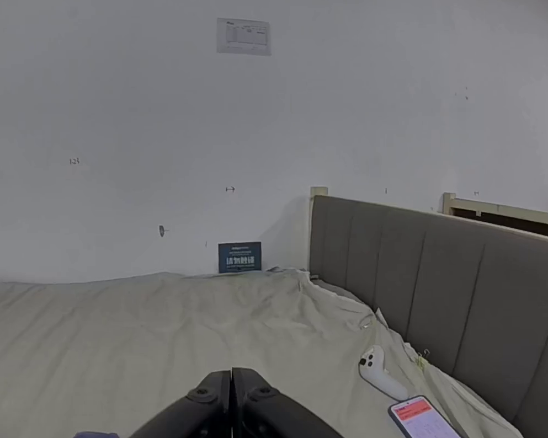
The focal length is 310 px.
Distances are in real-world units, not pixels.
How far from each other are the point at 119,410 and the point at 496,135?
2304mm

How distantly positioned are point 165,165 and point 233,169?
0.265m

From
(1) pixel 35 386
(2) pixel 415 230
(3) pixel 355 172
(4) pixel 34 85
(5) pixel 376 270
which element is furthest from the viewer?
(3) pixel 355 172

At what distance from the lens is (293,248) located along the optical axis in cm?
133.5

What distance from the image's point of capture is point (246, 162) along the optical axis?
122.8 centimetres

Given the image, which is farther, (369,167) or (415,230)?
(369,167)

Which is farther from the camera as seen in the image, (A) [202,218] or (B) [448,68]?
(B) [448,68]

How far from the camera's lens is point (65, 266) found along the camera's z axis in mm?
1044

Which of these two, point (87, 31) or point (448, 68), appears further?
point (448, 68)

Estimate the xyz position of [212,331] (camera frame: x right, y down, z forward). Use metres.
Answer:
(-0.145, 0.271, 0.713)

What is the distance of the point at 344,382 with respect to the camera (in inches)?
20.68

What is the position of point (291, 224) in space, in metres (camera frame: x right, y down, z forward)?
(0.072, 0.024, 1.318)

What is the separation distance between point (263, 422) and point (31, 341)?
78.5 centimetres

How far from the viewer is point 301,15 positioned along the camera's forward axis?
1.218 meters

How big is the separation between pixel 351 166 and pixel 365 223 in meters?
0.582

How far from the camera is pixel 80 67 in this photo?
3.186ft

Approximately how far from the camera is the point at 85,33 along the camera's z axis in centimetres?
95.4

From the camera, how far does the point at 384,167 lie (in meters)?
1.429

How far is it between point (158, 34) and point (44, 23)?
19.59 inches

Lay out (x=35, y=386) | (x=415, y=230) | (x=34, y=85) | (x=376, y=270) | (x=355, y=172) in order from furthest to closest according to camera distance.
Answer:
(x=355, y=172)
(x=34, y=85)
(x=376, y=270)
(x=415, y=230)
(x=35, y=386)

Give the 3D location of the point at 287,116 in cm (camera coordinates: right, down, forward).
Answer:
(6.2, -42.5, 125.6)

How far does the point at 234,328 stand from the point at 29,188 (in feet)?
3.177

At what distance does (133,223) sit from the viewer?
1.119 m
